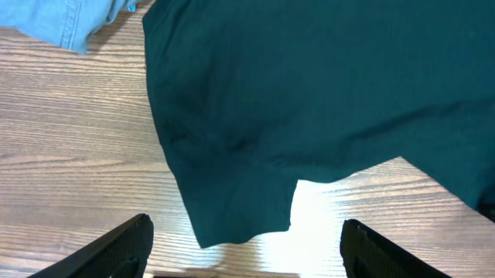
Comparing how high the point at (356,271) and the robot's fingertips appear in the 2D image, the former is lower.
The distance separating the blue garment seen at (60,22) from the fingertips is 28cm.
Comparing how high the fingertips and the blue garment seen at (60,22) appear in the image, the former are lower.
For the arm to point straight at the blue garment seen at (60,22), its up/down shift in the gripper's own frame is 7cm up.
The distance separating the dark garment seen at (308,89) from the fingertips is 27cm.
